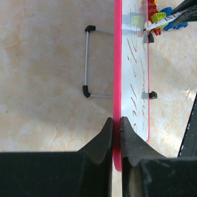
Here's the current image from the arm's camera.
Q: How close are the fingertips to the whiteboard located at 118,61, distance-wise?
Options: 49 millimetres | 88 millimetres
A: 49 millimetres
